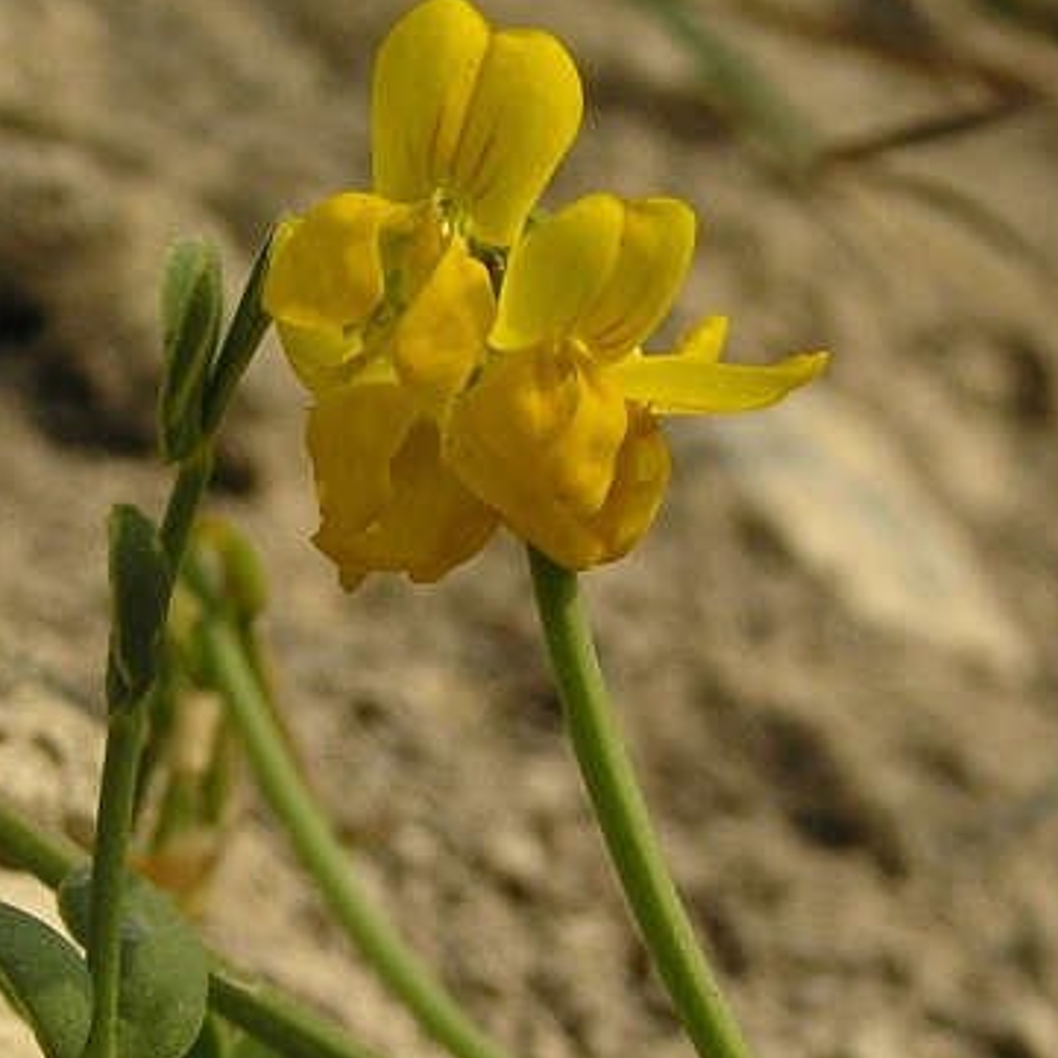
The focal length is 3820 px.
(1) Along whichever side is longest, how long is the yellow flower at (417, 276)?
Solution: About 15 millimeters
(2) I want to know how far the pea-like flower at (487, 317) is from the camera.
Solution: About 96 millimeters
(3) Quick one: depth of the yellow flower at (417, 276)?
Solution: About 97 millimeters
